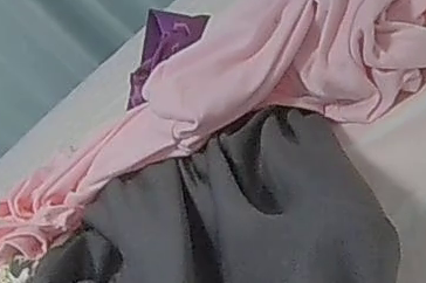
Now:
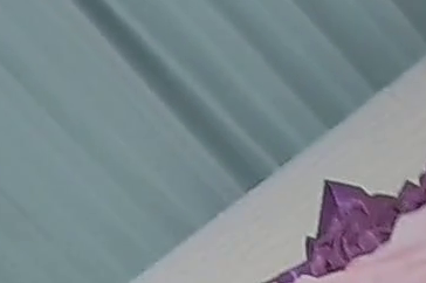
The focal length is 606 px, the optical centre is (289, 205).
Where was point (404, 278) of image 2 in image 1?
[218, 83]
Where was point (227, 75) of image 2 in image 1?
out of view
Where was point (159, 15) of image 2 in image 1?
out of view
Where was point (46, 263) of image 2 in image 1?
out of view
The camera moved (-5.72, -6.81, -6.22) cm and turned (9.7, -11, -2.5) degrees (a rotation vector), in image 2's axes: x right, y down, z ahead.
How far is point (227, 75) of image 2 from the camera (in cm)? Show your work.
Match in image 1: out of view, so can't triangulate
Depth ~ 169.3 cm
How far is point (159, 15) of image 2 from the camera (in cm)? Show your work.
Match in image 1: out of view, so can't triangulate
Depth ~ 164.6 cm
